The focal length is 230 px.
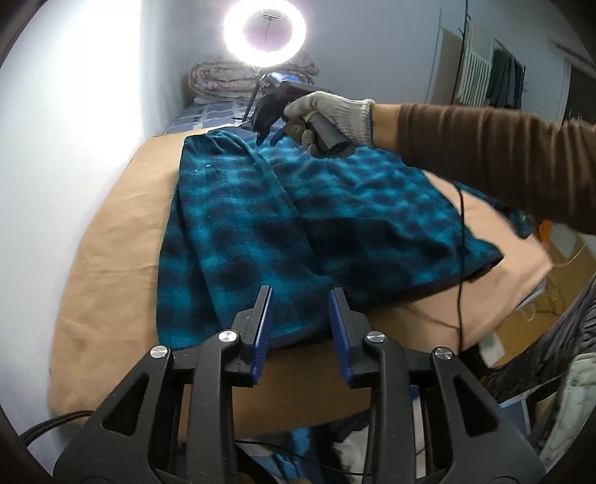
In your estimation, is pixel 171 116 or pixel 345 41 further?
pixel 345 41

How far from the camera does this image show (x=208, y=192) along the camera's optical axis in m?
0.347

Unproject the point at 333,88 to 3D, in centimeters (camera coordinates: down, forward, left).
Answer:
(-127.5, 167.8, -29.7)

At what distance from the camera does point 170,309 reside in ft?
0.662

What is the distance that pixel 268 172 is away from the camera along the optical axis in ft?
1.267

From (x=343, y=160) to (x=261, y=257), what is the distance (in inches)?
12.79

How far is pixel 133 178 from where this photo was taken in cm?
39.2

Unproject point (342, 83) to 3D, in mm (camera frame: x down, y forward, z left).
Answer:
(-1329, 1663, -377)

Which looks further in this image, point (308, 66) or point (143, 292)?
point (308, 66)

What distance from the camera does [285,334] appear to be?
0.192m

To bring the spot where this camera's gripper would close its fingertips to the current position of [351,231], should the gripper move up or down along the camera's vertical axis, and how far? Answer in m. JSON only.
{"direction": "up", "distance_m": 0.041}

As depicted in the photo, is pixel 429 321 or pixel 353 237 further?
pixel 353 237

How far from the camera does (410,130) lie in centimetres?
22.6

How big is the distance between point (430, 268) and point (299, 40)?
830 mm

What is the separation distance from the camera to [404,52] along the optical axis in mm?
1505

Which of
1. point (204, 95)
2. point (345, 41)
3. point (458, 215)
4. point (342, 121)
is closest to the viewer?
point (342, 121)

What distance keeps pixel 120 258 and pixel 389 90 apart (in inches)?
94.32

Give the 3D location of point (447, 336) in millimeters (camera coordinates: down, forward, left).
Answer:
(113, 204, -169)

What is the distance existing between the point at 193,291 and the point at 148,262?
0.087 metres

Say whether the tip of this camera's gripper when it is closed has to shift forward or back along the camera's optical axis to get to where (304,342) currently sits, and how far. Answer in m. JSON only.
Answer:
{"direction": "forward", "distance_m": 0.066}

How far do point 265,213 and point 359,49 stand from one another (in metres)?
2.020

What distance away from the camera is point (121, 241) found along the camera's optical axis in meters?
0.267

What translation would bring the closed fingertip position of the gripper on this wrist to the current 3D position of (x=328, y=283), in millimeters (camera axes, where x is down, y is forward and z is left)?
(15, 112, -32)

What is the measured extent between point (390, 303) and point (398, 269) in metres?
0.045

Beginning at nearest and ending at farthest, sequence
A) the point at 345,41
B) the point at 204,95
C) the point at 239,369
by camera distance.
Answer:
the point at 239,369 → the point at 204,95 → the point at 345,41

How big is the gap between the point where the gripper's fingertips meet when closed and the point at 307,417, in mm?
123

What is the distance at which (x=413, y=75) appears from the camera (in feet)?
5.568
